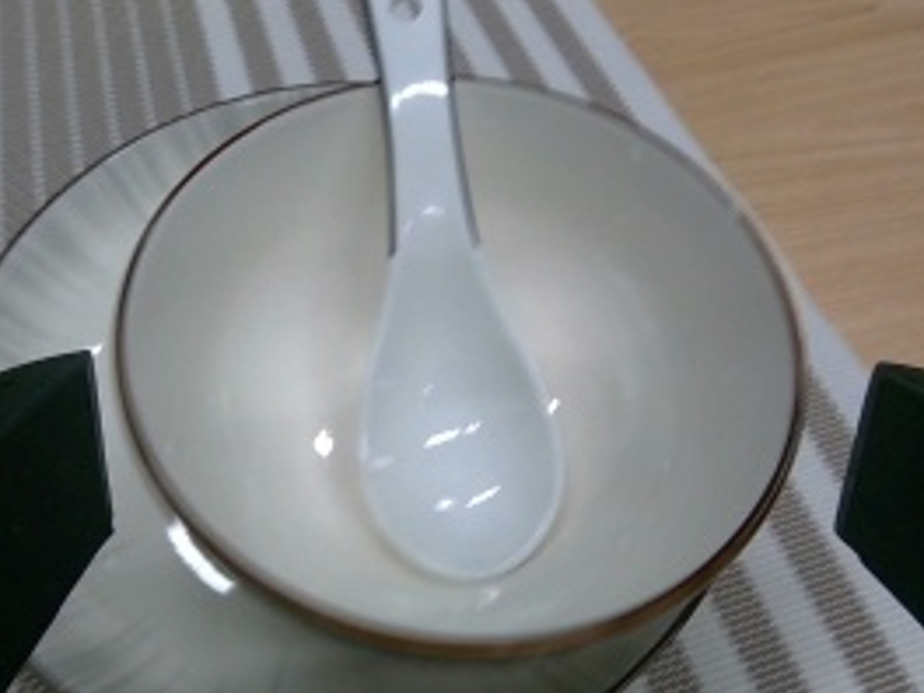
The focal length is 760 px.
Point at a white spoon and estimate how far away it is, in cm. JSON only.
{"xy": [460, 449], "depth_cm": 15.8}
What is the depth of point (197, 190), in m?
0.140
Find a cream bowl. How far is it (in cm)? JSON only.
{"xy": [631, 260], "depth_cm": 15.7}
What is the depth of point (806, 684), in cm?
16.5
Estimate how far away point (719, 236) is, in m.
0.141
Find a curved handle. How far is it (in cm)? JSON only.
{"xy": [414, 110], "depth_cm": 15.2}
